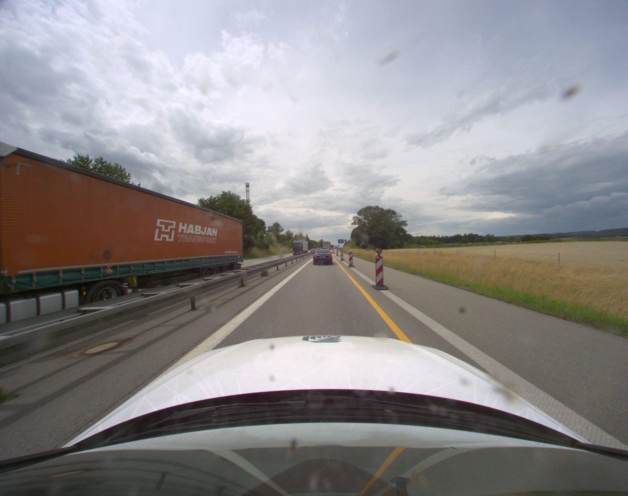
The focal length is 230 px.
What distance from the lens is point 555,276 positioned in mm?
12294

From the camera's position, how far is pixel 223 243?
14824mm

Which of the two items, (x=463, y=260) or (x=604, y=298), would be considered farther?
(x=463, y=260)

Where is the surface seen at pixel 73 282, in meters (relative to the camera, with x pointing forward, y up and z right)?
(6.02, -0.91, -6.28)

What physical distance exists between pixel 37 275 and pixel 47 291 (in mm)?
450

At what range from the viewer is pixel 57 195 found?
227 inches

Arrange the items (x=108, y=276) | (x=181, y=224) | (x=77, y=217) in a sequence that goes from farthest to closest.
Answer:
(x=181, y=224) → (x=108, y=276) → (x=77, y=217)

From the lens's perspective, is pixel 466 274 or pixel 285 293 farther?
pixel 466 274

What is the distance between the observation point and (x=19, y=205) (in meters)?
5.00

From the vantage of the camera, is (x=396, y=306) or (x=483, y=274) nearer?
(x=396, y=306)

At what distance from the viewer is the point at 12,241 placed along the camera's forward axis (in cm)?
484

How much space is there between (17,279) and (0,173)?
7.09 feet

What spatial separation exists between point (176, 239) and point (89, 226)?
3745mm

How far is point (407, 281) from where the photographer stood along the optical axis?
10.2m

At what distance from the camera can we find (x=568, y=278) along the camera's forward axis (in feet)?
38.2

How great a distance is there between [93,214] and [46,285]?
2.09m

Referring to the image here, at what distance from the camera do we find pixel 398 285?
943cm

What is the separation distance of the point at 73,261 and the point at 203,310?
3.41 m

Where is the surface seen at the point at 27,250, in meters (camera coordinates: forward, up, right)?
(5.11, -0.07, -6.32)

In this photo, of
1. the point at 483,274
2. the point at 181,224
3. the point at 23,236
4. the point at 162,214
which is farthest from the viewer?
the point at 483,274

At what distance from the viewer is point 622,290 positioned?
8469 mm

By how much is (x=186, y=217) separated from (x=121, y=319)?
8.07m

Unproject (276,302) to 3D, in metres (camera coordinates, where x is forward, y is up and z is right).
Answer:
(6.65, -1.56, -1.19)
